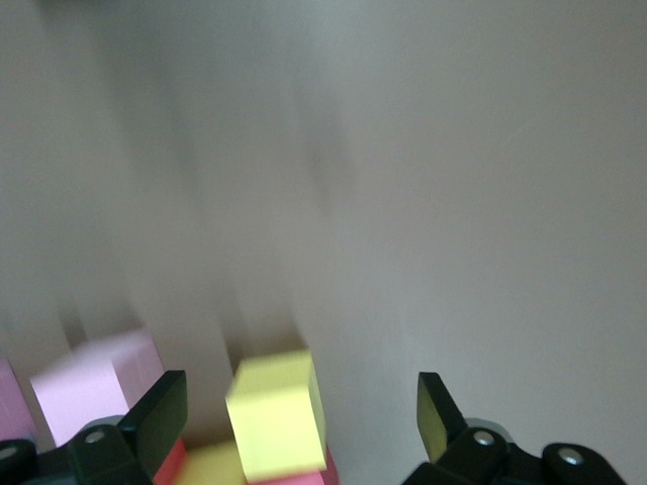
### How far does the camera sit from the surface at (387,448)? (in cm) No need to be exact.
34 centimeters

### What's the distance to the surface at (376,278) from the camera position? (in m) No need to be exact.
0.32 meters

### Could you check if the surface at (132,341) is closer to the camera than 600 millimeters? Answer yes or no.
yes

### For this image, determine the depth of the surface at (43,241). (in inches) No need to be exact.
12 inches

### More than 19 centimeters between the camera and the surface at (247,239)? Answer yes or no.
yes

